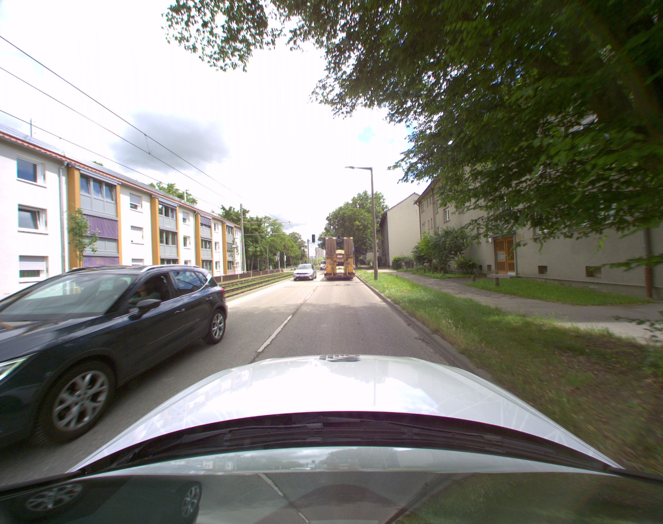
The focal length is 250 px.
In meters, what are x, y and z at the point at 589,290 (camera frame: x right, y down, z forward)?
(8.10, 0.95, 7.93)

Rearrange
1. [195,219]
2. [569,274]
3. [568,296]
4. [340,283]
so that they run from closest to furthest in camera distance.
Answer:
1. [568,296]
2. [569,274]
3. [340,283]
4. [195,219]

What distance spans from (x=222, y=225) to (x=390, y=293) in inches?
1274

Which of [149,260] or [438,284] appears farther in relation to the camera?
[149,260]

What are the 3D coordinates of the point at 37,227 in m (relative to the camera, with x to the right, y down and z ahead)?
(-17.40, -1.88, 14.47)

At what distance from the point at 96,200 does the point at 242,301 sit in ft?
49.6

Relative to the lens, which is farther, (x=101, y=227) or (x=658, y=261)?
(x=101, y=227)

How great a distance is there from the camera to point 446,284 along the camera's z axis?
12.4 m

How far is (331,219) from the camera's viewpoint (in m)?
51.4

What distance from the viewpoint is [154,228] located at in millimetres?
22038

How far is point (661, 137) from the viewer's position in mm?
2296

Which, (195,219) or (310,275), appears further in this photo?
(195,219)

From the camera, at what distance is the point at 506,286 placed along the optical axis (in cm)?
982

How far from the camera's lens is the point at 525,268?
12.1m

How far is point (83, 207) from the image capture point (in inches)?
630

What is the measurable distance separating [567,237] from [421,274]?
17854mm

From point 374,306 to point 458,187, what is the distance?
17.7 ft

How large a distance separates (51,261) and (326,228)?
4240 centimetres

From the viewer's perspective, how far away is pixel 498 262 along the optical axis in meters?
14.6

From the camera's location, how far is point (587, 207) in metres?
3.02

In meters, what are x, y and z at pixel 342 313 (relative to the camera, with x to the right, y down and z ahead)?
(0.20, 1.54, 7.38)

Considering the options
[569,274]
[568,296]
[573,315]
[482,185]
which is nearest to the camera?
[482,185]

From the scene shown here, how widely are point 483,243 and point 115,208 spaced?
26.0 meters
